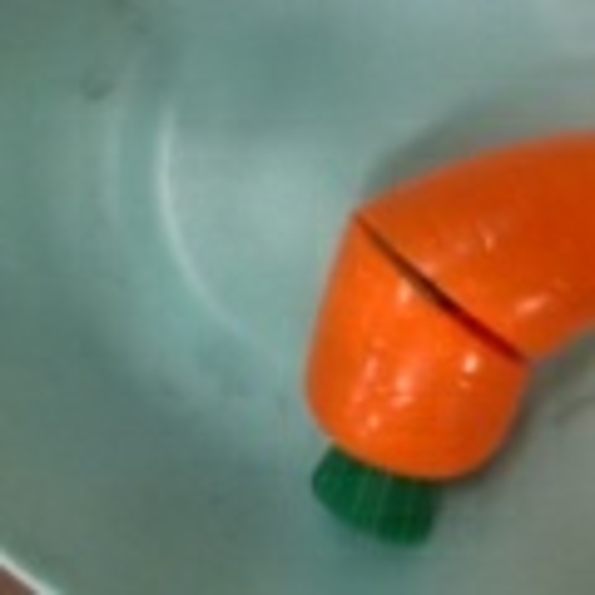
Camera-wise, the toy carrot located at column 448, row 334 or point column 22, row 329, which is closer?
the toy carrot located at column 448, row 334

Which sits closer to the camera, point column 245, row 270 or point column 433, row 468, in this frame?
point column 433, row 468

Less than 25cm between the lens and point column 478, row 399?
yes

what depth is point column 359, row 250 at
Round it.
about 10cm

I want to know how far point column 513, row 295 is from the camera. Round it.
about 10cm

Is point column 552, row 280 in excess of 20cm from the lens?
no

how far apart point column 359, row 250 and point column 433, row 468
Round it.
about 3cm

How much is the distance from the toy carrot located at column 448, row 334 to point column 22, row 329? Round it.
about 7cm

